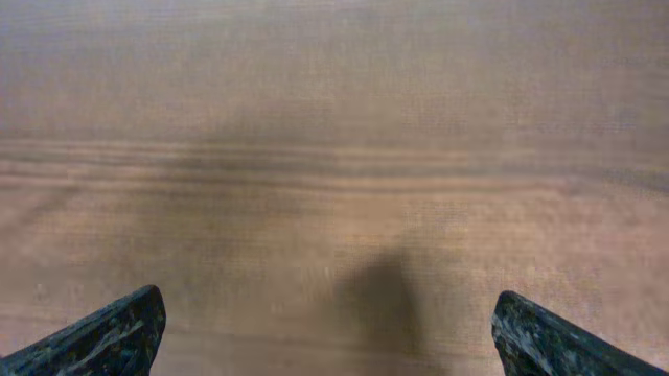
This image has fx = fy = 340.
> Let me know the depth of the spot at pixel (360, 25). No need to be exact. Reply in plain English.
Judging by eye, the spot at pixel (360, 25) is 0.25 m from the camera.
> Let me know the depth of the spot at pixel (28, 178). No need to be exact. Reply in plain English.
Judging by eye, the spot at pixel (28, 178) is 0.20 m from the camera.
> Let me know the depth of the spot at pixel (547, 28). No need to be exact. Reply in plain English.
Judging by eye, the spot at pixel (547, 28) is 0.23 m from the camera.
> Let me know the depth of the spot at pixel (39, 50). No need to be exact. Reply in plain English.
Judging by eye, the spot at pixel (39, 50) is 0.28 m from the camera.
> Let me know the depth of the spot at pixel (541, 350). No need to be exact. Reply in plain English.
Judging by eye, the spot at pixel (541, 350) is 0.07 m from the camera.
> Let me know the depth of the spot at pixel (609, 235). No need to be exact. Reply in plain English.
Judging by eye, the spot at pixel (609, 235) is 0.15 m from the camera.
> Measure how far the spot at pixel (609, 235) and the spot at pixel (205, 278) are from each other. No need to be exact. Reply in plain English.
The real-world distance between the spot at pixel (609, 235) and the spot at pixel (205, 278) is approximately 0.18 m.
